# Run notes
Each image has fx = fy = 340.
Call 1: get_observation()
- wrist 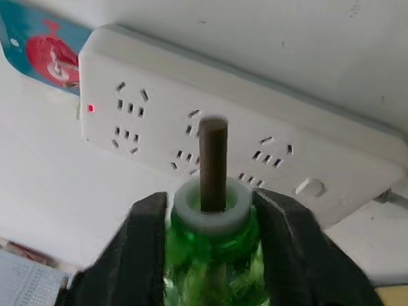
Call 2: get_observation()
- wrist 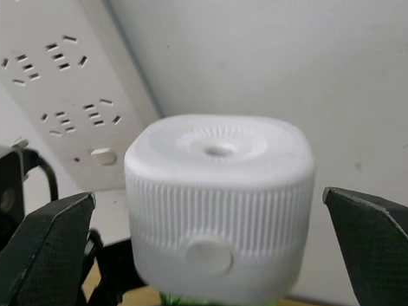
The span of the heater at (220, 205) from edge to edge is 5.3 cm.
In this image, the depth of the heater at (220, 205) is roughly 8.8 cm.
